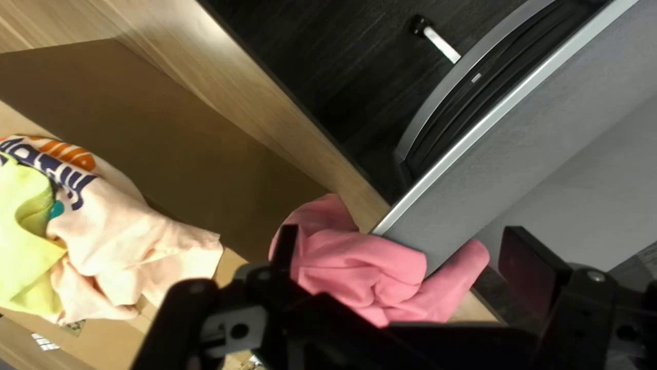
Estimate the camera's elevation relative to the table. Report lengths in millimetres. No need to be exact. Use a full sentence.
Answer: The lens's height over the table is 591 mm.
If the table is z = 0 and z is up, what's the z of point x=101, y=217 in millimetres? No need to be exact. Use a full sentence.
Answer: Measured up from the table, point x=101, y=217 is at 315 mm.
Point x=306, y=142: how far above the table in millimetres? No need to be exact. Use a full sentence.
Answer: Measured up from the table, point x=306, y=142 is at 0 mm.
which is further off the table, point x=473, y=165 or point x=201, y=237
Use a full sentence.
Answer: The one that's higher is point x=473, y=165.
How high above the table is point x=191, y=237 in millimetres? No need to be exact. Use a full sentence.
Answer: Point x=191, y=237 is 287 mm above the table.
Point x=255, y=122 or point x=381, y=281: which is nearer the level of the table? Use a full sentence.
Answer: The one that's lower is point x=255, y=122.
